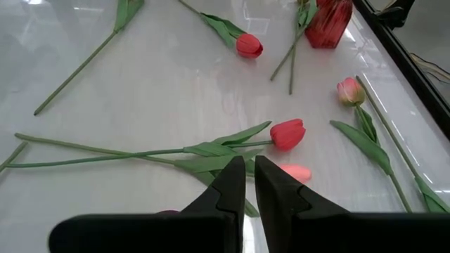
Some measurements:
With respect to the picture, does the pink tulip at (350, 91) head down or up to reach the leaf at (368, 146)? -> down
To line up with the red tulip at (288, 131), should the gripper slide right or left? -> right
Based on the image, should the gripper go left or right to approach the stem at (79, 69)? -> left
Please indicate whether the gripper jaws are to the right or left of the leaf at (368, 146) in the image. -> left
